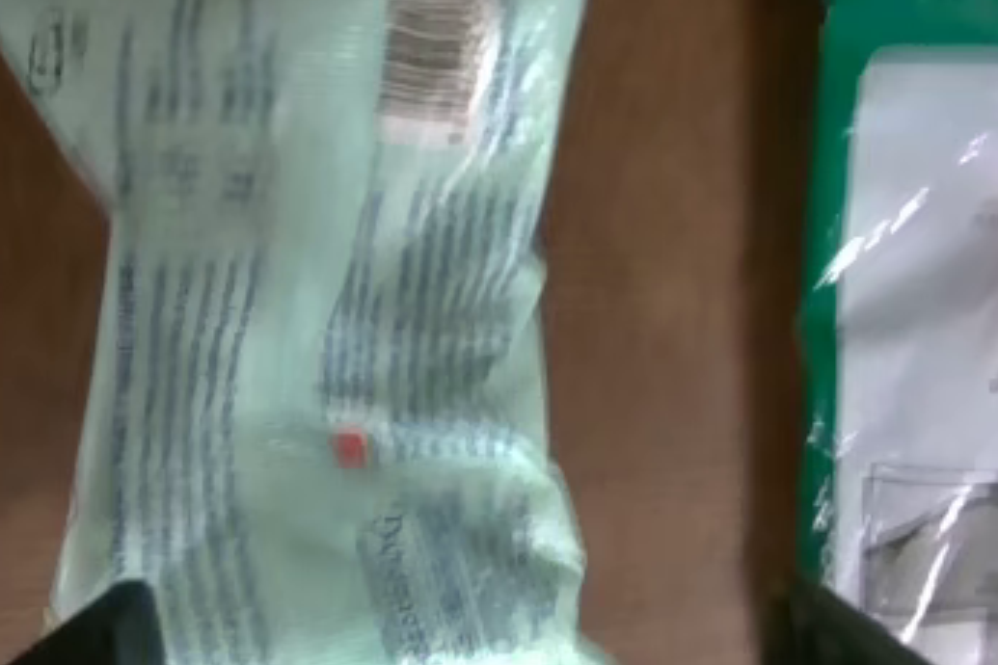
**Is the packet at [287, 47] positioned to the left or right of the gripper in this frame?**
left

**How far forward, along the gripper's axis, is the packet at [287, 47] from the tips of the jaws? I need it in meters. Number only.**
0.038

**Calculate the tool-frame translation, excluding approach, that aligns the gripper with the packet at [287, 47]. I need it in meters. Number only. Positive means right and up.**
[-0.020, 0.051]

